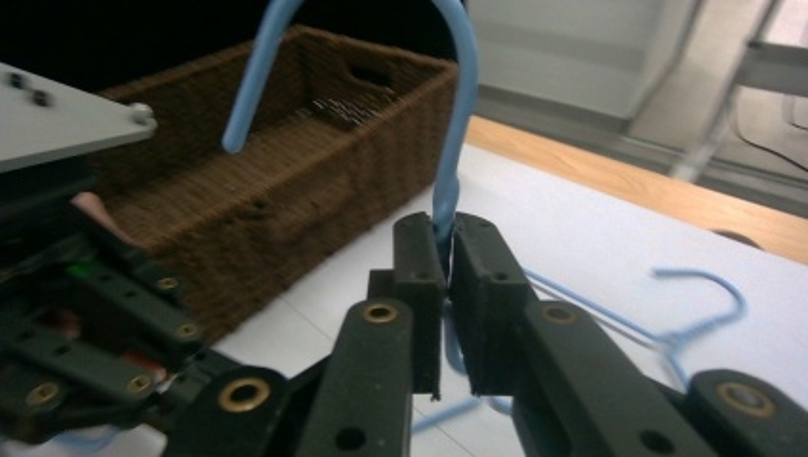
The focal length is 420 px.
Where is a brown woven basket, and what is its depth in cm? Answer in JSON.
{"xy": [242, 216], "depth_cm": 28.7}
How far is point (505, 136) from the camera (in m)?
0.560
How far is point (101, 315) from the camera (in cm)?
15.5
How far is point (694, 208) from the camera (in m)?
0.433
